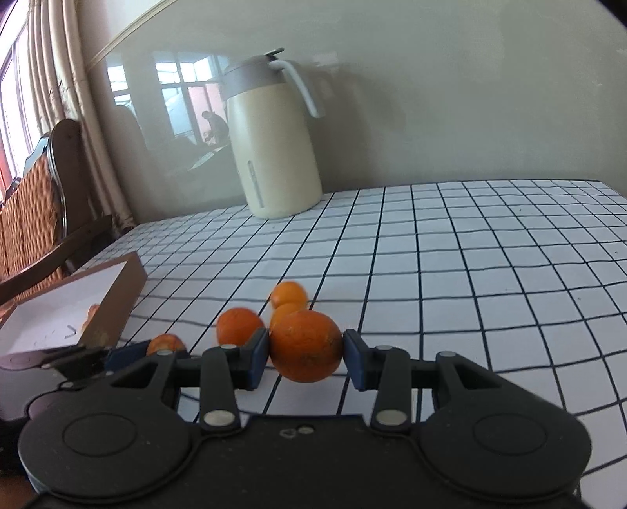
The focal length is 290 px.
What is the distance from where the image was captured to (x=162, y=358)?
85mm

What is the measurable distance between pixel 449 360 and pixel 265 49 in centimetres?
59.3

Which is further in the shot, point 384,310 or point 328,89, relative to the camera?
point 328,89

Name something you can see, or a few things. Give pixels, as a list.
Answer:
- wooden chair [43, 184]

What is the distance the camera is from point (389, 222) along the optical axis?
1.219ft

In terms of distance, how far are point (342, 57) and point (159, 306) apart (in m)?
0.496

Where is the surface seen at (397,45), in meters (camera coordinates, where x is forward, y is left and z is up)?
(0.383, -0.157, 0.383)

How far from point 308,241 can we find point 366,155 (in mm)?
244

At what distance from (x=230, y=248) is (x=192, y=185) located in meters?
0.340

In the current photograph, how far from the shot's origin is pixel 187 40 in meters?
0.465

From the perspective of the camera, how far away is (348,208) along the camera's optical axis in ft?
1.468

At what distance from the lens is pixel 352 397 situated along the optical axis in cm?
16.7

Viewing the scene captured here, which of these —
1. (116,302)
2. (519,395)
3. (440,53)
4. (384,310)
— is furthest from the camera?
(440,53)

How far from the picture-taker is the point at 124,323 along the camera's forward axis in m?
0.294

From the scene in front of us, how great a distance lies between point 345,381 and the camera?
0.588ft

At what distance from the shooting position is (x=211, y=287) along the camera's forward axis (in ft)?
1.086

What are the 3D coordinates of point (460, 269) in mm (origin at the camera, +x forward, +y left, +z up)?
(248, -144, -3)

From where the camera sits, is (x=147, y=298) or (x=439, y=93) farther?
(x=439, y=93)
